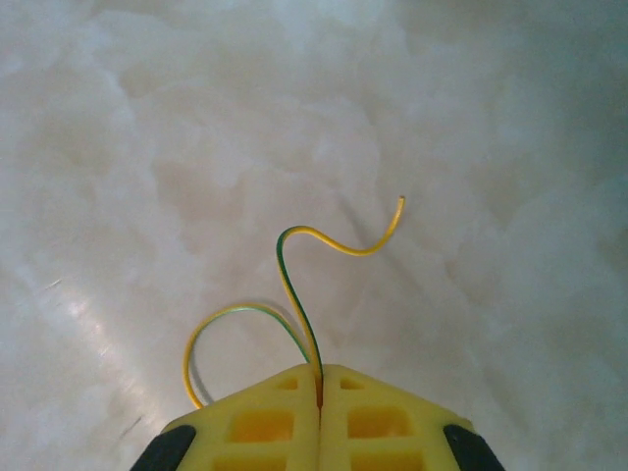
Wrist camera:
Could you estimate how far the surface at x=458, y=173 is from the camera? Answer in a sentence.

The surface at x=458, y=173 has a depth from the camera of 12.7 centimetres.

how far is it the surface at x=175, y=351 to the surface at x=538, y=259
Answer in a sentence.

The straight-line distance between the surface at x=175, y=351 and the surface at x=538, y=259 is 12.4 centimetres.

How long would a straight line from the surface at x=182, y=51 to the surface at x=458, y=173 be? Answer in a sentence.

The segment joining the surface at x=182, y=51 and the surface at x=458, y=173 has a length of 10.3 centimetres.

What's the straight distance from the surface at x=70, y=446 over to the surface at x=276, y=402? Answer in a sentence.

Taking depth into account, the surface at x=70, y=446 and the surface at x=276, y=402 are 10.2 centimetres apart.

Does the surface at x=182, y=51 sit beyond the 30 centimetres mark from the camera?

no

Tell me: the surface at x=276, y=402 or the surface at x=360, y=271, which is nearer the camera? Answer in a sentence.

Between the surface at x=360, y=271 and the surface at x=276, y=402, the nearer to the camera turns out to be the surface at x=276, y=402.

Guess how far the surface at x=70, y=446 is from the lens. Answer in a sentence.

The distance from the camera to the surface at x=70, y=446 is 12.8 centimetres.

Work out how far the surface at x=175, y=351 is from the camera's viewpoint. Answer in a sentence.

The z-distance from the camera to the surface at x=175, y=351 is 12.8 centimetres.

